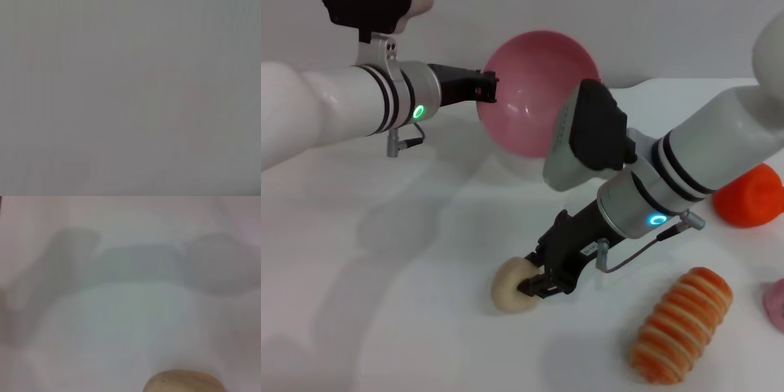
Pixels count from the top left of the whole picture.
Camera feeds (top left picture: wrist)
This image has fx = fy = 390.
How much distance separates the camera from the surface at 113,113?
Close to 291 millimetres.
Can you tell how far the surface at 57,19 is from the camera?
The camera is 240 millimetres from the surface at 57,19.
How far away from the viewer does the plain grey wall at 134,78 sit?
About 282 millimetres from the camera.
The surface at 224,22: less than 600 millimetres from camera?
Yes.
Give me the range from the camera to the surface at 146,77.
It's about 286 millimetres away.
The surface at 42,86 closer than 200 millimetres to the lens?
No.
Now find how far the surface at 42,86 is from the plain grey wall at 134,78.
About 64 millimetres, straight-line.
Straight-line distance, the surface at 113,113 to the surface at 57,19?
About 84 millimetres, straight-line.
